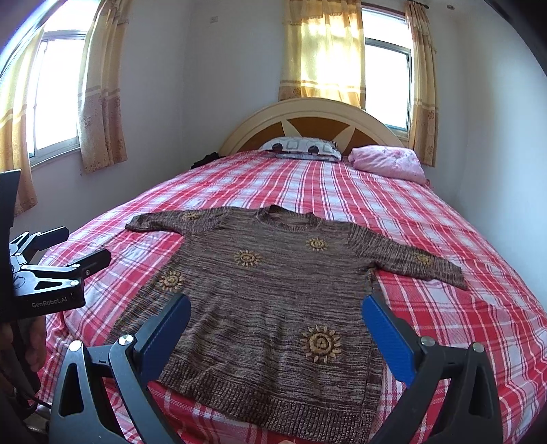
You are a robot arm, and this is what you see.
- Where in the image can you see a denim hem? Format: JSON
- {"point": null}
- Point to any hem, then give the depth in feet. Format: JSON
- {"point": [274, 400], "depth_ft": 0.6}
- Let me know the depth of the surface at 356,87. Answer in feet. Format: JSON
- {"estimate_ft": 4.7}
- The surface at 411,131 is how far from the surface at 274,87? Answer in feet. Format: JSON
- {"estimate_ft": 4.4}
